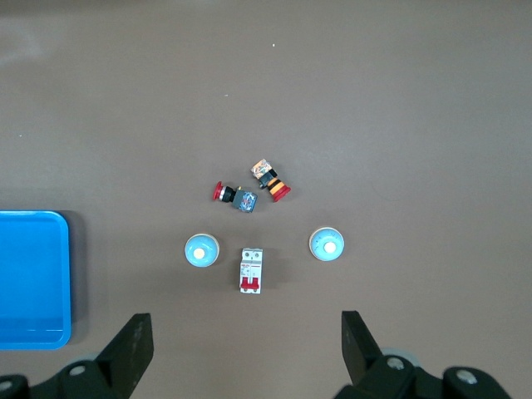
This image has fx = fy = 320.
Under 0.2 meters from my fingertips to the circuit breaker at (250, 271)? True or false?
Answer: False.
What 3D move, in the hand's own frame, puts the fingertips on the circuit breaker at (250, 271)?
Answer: Left 0.015 meters, down 0.106 meters, forward 0.380 meters.
